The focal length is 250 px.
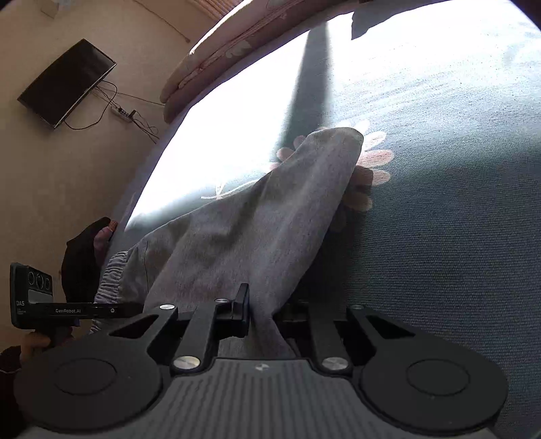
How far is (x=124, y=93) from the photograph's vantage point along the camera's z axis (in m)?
1.536

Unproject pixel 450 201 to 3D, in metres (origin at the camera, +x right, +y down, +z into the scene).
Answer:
(0.121, -0.020, 0.129)

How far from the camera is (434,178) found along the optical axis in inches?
5.67

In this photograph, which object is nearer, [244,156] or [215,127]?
[244,156]

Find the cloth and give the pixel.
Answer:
(256,236)

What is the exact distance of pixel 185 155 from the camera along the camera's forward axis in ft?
1.899

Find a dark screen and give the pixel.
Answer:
(64, 80)

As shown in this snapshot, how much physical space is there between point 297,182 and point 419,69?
0.211 metres

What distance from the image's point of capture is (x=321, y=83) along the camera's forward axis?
315mm

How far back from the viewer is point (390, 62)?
0.235 m

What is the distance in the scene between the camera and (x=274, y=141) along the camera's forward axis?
314 mm

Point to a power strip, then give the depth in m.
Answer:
(122, 112), 1.522 m

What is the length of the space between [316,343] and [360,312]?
2.5 cm

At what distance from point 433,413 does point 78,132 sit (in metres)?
1.977

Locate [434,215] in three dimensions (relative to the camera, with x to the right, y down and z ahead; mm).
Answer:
(110, -11, 134)

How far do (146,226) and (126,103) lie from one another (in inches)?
64.08

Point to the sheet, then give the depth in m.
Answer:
(439, 220), 0.131 m

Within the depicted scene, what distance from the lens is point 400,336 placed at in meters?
0.069

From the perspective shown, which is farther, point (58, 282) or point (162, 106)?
point (162, 106)

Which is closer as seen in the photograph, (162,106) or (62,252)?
(62,252)

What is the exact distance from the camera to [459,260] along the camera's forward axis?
112 mm
